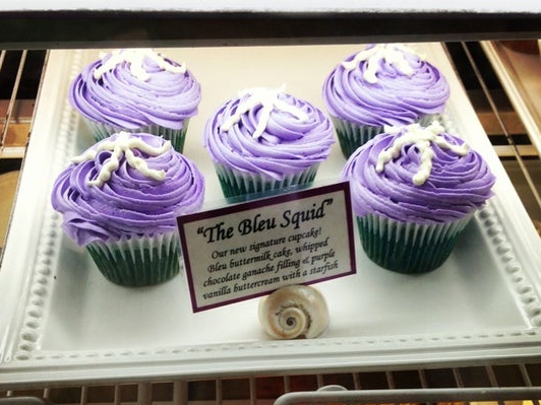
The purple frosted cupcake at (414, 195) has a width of 0.077 m.
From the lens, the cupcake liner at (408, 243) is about 0.591 m away.
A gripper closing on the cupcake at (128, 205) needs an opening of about 0.083 m.
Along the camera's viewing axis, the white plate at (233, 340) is 0.544 m out.
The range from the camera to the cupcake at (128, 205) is 0.566 m.
